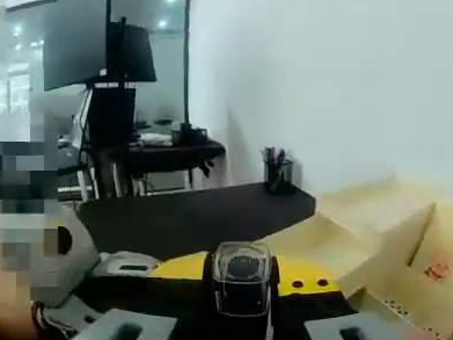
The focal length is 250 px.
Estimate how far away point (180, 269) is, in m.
0.084
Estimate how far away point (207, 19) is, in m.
1.740
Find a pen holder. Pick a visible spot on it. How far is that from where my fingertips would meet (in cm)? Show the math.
Where the fingertips would meet: pixel (265, 242), depth ≈ 12.8 cm
Pen holder: pixel (277, 174), depth ≈ 76.5 cm
Ahead = object depth − fingertip depth = 76.5 − 12.8 = 63.7 cm
Right of the fingertips ≈ 9.0 cm
Down from the fingertips ≈ 4.7 cm
Distance = √(ahead² + right² + down²) = √(63.7² + 9.0² + 4.7²) = 64.5 cm
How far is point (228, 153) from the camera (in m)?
1.437
